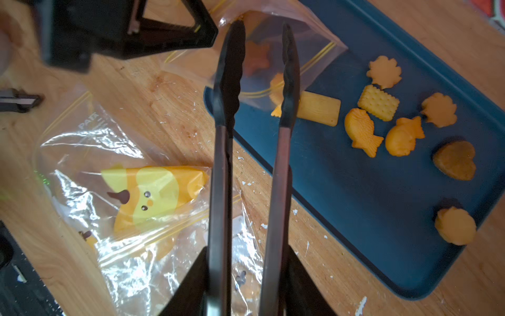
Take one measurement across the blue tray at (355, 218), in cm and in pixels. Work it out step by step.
Real span: about 27.2 cm
Edges: (311, 214), (437, 56)
Apparent span = sqrt((437 - 311)^2 + (214 - 56)^2) = 202 px
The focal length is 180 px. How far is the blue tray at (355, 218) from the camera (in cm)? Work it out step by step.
Distance = focal length * real span / apparent span = 180 * 27.2 / 202 = 24.2 cm
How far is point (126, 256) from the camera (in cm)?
21.2
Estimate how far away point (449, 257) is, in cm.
22.6
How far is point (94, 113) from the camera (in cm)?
20.6
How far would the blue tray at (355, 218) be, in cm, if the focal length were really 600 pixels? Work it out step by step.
Distance = focal length * real span / apparent span = 600 * 27.2 / 202 = 80.8 cm
